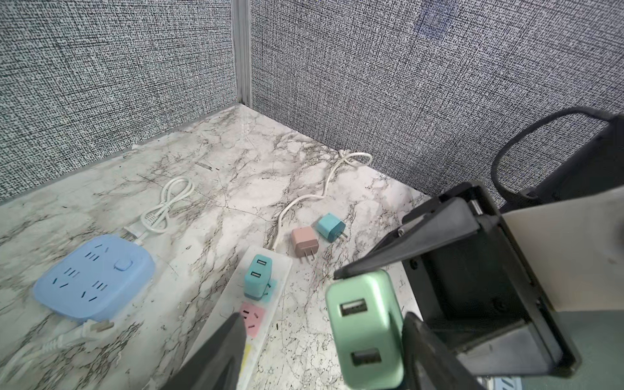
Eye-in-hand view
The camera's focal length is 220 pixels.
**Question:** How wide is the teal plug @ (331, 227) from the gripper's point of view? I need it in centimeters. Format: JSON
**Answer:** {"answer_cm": 5.0}

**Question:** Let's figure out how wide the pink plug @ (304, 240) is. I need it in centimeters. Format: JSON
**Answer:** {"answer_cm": 4.5}

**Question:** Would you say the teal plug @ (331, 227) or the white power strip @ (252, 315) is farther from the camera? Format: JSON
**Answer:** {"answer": "teal plug"}

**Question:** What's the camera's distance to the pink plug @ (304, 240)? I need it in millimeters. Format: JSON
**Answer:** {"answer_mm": 387}

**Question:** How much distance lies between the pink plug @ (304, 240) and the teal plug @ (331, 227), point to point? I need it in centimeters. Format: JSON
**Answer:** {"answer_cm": 6.3}

